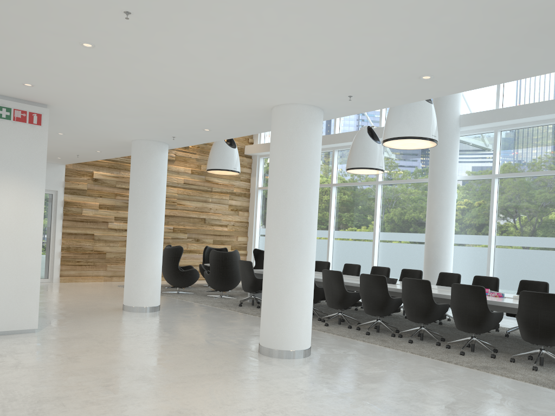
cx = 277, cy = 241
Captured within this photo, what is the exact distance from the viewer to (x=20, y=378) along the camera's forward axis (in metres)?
4.54

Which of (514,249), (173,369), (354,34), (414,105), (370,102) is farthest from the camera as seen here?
(514,249)

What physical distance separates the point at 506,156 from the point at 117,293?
31.0 feet

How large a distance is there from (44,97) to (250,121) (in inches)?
106

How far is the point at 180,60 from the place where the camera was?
4.59 meters

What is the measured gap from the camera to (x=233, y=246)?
16274 millimetres

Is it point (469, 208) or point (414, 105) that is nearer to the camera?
point (414, 105)

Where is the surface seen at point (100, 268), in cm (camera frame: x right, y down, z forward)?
(-490, 75, 1330)

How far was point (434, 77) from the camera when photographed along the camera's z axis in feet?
15.4

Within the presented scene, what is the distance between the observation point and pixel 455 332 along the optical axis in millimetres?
8259

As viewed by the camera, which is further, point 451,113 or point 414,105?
point 451,113

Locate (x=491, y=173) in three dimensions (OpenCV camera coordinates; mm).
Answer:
(4982, -1590, 11198)

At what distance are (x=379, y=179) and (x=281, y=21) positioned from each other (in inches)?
395

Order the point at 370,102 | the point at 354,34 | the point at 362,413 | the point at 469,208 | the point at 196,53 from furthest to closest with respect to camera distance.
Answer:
1. the point at 469,208
2. the point at 370,102
3. the point at 196,53
4. the point at 362,413
5. the point at 354,34

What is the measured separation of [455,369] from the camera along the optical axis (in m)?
5.78

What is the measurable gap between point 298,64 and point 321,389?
3132mm

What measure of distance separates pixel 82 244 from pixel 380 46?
11.0 meters

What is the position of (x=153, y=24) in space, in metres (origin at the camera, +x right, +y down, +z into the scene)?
(-0.98, -1.73, 3.82)

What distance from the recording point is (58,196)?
1252cm

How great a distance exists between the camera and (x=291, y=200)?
5825 mm

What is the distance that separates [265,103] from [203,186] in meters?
9.73

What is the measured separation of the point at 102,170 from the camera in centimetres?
1323
